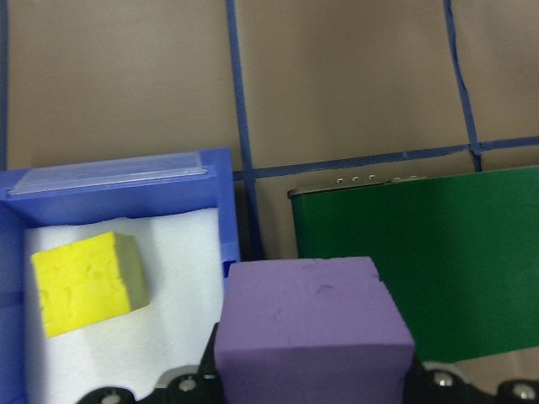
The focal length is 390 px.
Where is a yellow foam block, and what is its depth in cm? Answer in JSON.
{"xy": [90, 278], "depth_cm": 27.7}
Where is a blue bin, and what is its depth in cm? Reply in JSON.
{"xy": [169, 193], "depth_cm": 33.2}
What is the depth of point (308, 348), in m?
0.117
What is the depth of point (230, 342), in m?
0.121
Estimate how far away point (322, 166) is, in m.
0.400
